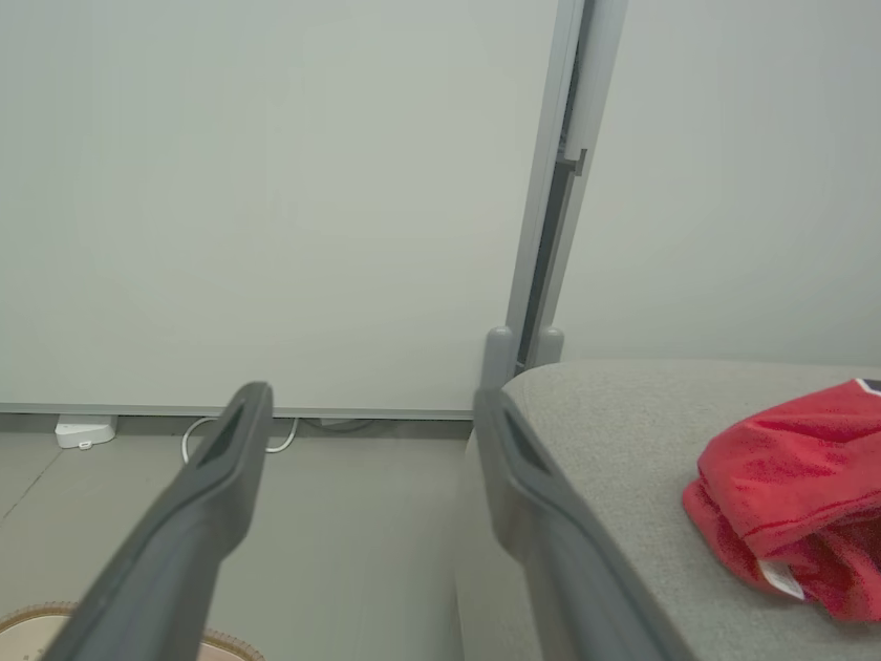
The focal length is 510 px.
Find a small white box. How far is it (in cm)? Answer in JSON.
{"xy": [84, 431], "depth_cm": 88.3}
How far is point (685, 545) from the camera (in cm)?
29.1
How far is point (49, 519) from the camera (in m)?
0.747
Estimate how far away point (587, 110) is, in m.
0.622
